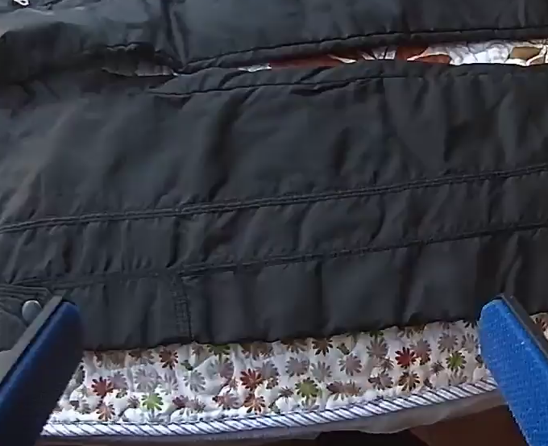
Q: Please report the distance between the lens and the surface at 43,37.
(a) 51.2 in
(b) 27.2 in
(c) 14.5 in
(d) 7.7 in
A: c
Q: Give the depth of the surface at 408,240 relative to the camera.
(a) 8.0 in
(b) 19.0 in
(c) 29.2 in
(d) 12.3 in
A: d
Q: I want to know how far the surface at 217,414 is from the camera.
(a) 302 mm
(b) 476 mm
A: a
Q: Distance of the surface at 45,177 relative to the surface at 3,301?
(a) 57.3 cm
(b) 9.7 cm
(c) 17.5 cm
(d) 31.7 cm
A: b
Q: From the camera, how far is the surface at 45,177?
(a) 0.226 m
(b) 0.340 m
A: b
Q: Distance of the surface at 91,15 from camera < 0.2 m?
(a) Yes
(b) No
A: b
